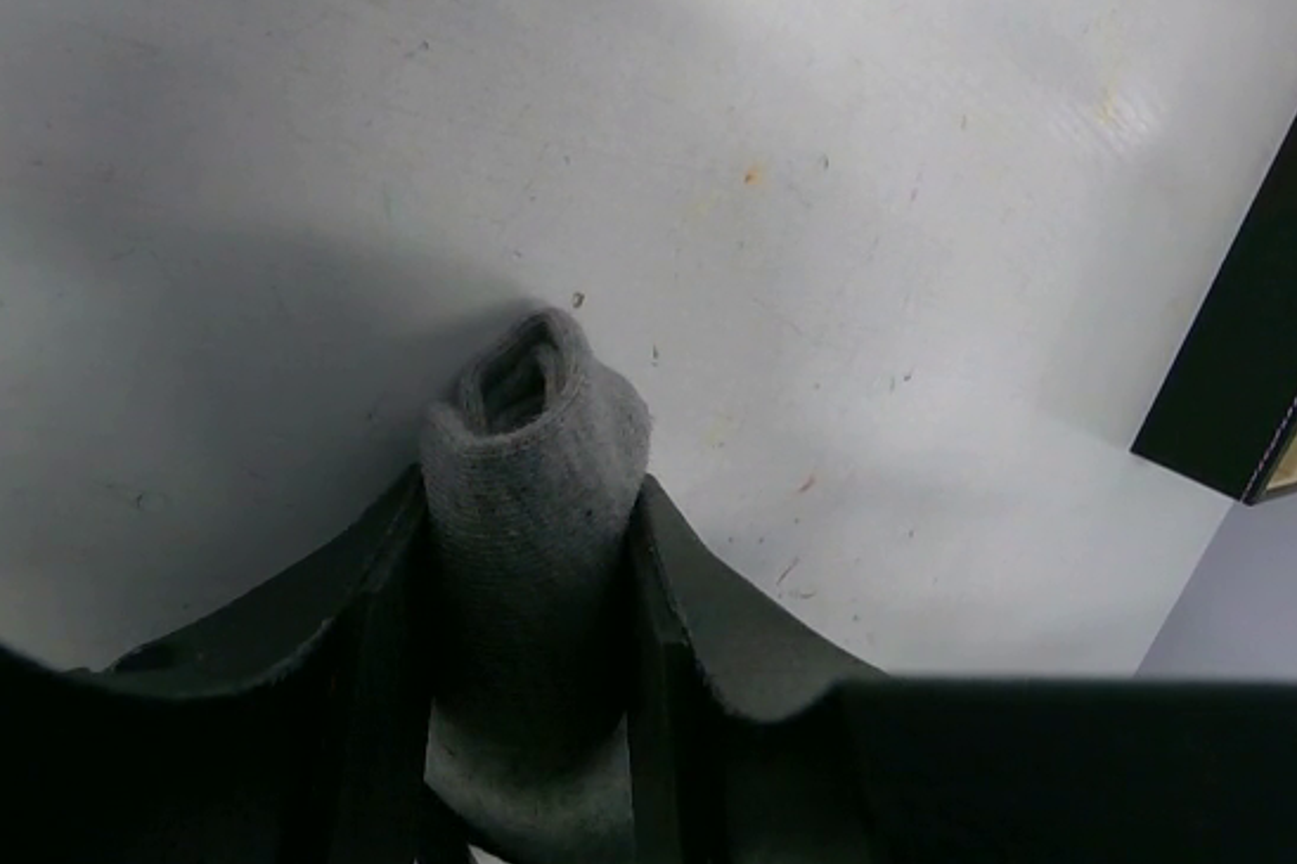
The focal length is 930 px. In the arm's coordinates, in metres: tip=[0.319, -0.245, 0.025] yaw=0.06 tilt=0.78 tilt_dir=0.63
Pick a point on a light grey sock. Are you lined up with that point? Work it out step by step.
Light grey sock: pixel (533, 455)
Spot straight below the gripper: (479, 447)
Offset right in the image ≈ -0.011 m, after correcting for the viewing angle (in raw pixels, the point is right of the landing spot)
Offset up in the image ≈ 0.018 m
Image right, in the arm's axes = (cos(yaw), sin(yaw)) = (cos(0.06), sin(0.06)) = (0.998, 0.060)
Image up, in the arm's axes = (-sin(yaw), cos(yaw)) = (-0.060, 0.998)
Move = offset right × image right + offset up × image up = -0.011 × (0.998, 0.060) + 0.018 × (-0.060, 0.998) = (-0.012, 0.017) m
New position = tip + move = (0.319, -0.245) + (-0.012, 0.017) = (0.307, -0.228) m
Length of the move = √((-0.012)² + 0.017²) = 0.021 m
Lined up (within 0.02 m)? 0.021 ≥ 0.02, so no
